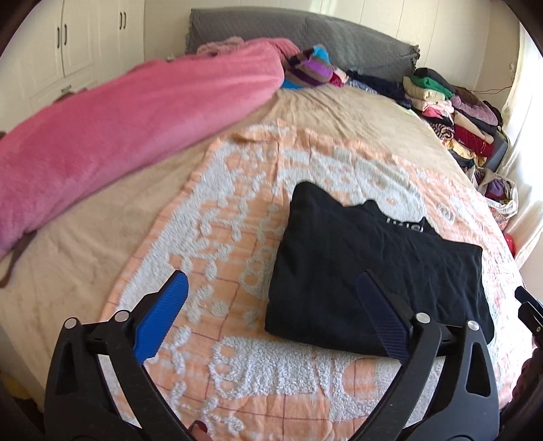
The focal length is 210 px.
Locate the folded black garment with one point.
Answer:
(374, 268)

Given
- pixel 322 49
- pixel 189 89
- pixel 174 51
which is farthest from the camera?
pixel 174 51

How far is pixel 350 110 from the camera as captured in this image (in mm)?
802

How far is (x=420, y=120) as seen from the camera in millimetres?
1039

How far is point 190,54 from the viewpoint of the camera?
4.558 ft

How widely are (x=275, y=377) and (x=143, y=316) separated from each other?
17.2cm

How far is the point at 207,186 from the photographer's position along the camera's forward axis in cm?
35.2

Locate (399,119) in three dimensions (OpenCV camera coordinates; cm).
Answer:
(70.9, -55.4, 90.4)

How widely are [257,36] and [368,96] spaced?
1.08 m

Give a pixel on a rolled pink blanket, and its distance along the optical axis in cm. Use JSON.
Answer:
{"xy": [128, 115], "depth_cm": 30.3}

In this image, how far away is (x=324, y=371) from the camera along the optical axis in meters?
0.18

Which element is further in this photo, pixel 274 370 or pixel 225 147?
pixel 225 147

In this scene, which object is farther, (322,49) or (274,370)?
(322,49)

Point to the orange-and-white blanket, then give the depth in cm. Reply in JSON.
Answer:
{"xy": [238, 216], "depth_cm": 31.1}

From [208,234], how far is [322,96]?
921mm

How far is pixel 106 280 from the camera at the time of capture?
21.5cm

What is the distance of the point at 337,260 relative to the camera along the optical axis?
24.5cm

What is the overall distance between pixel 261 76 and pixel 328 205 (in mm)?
572

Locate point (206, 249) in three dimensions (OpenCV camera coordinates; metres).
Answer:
(-0.087, 0.038, 0.269)

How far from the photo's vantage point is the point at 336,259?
0.25 metres
